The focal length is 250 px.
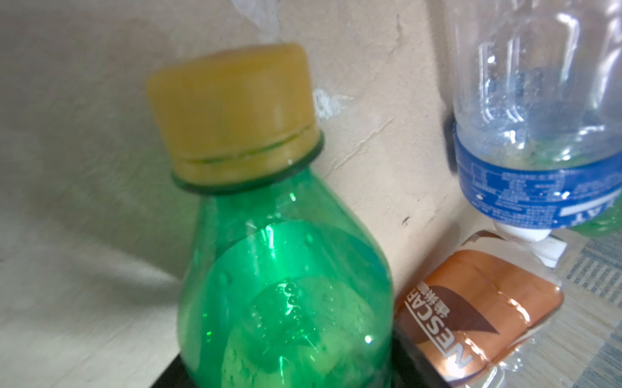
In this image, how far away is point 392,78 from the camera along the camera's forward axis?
107mm

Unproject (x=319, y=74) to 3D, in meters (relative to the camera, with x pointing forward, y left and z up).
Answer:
(0.089, -0.003, 0.040)

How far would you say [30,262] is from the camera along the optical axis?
0.07 meters

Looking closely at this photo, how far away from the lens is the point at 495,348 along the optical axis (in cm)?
15.4

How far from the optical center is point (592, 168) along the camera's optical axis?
96 mm

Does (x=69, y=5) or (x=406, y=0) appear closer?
(x=69, y=5)

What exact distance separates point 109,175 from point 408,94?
11.7 cm

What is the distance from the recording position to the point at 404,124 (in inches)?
4.80

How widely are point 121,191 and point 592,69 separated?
0.14 meters

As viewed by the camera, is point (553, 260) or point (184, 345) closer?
point (184, 345)

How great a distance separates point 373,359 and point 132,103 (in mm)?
92

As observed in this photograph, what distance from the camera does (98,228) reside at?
71 mm

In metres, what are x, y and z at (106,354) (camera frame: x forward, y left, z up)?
(0.089, 0.073, -0.054)

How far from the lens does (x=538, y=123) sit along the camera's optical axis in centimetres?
9.2

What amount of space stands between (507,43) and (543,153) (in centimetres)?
4.4

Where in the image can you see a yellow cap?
(233, 111)

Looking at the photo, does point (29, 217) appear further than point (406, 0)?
No

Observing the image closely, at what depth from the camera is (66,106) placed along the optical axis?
5.7 cm
